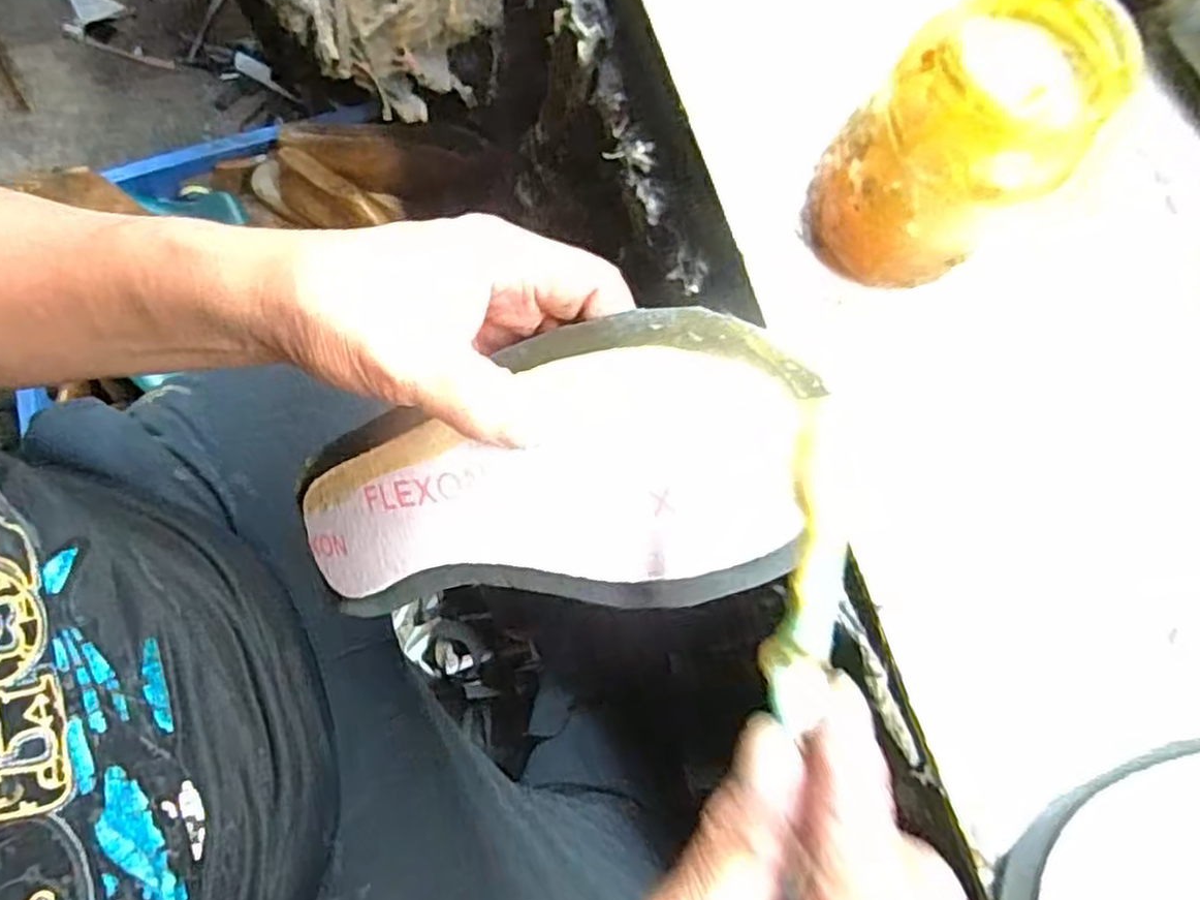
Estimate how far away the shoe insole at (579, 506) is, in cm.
30.0
